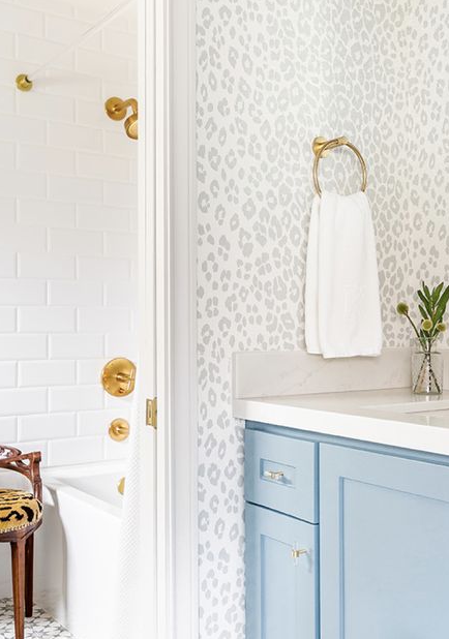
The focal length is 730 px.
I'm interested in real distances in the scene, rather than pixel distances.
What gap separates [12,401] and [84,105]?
4.49 feet

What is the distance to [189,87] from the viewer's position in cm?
168

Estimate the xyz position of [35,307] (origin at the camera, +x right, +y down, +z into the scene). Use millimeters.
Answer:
(-826, -52, 3242)

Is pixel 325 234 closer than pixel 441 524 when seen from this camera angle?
No

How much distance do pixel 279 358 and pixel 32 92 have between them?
6.66 feet

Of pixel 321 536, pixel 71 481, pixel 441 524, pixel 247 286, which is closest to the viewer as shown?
pixel 441 524

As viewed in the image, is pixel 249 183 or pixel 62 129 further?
pixel 62 129

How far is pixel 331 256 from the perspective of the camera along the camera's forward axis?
6.09 ft

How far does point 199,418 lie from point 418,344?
0.74 m

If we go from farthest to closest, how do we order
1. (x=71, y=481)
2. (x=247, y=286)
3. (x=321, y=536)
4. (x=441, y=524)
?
(x=71, y=481) → (x=247, y=286) → (x=321, y=536) → (x=441, y=524)

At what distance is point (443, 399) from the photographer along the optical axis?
1777mm

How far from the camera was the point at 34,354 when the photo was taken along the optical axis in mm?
3235

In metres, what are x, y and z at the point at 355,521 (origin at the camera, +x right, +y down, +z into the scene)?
(0.25, 0.39, 1.42)

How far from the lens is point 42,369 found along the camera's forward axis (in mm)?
3260

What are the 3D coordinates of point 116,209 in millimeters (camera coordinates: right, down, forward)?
(-508, -518, 3471)

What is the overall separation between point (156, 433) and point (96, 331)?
1.81 metres

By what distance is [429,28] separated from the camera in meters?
2.03

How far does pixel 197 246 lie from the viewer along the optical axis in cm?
169

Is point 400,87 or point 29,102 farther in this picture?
point 29,102

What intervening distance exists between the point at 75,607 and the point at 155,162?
1844 mm

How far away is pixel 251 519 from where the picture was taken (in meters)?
1.73

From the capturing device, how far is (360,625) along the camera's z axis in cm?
142

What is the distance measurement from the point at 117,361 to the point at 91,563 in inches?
30.1
